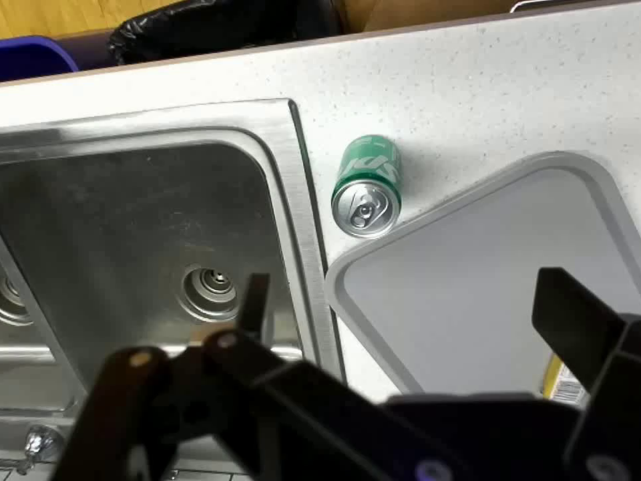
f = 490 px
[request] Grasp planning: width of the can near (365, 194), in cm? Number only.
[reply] 5.1
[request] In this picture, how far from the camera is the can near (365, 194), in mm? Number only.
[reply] 385
